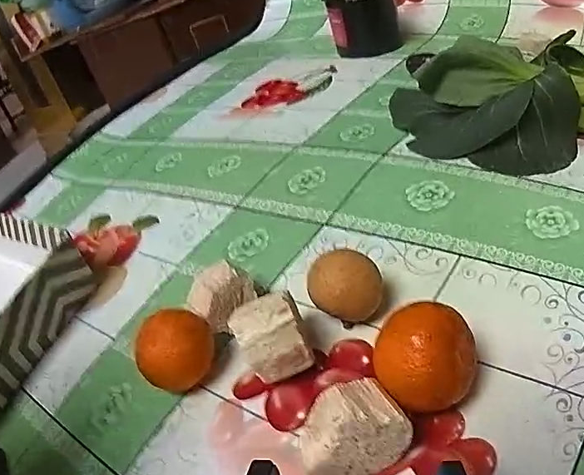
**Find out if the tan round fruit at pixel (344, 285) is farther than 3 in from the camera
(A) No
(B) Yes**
B

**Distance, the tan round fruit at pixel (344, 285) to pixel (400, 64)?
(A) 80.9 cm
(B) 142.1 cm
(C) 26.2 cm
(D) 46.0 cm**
C

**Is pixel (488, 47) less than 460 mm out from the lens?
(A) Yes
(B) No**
A

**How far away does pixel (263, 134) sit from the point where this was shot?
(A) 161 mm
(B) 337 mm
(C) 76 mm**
B

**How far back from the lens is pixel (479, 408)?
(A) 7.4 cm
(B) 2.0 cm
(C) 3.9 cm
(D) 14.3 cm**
D

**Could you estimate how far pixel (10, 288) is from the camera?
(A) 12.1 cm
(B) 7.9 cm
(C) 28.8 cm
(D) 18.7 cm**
C

